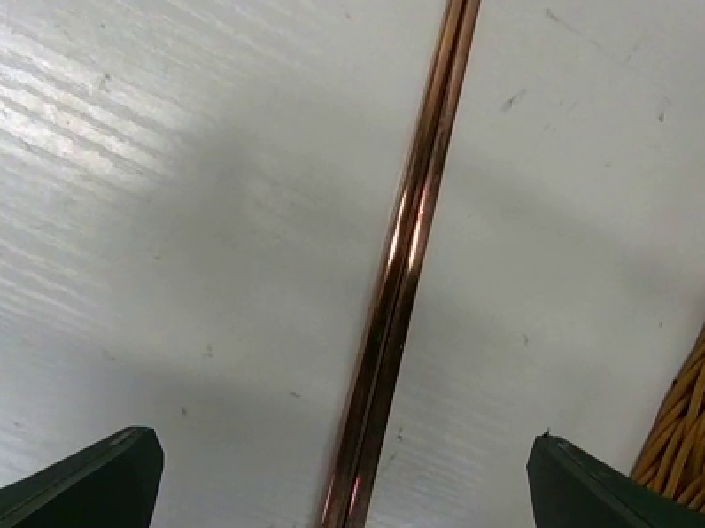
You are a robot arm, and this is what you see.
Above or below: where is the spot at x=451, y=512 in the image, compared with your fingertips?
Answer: below
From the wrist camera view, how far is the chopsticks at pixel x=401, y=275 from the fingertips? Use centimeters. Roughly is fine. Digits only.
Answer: 7
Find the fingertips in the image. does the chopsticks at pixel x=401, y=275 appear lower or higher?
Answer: higher
